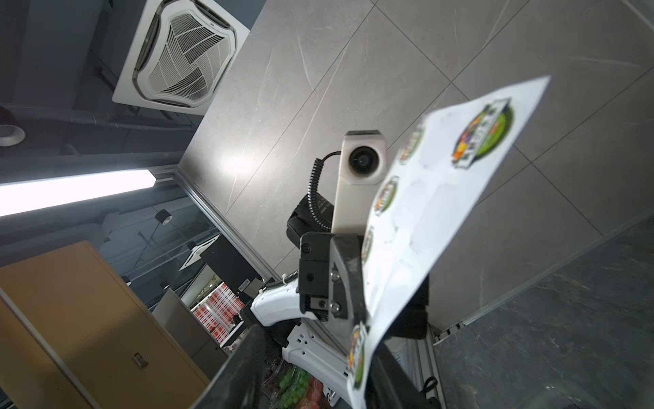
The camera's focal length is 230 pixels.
<question>If I'm looking through this camera, how far away is the sticker at pixel (482, 135), in millimeters?</question>
<answer>63 mm.</answer>
<question>Along the gripper's own up/down axis, how far is the sticker at pixel (482, 135) from the gripper's pointing line, in millimeters?</question>
<answer>76 mm up.</answer>
<question>The sticker at pixel (482, 135), relative to the gripper: left side or right side?</question>
<answer>Right.</answer>
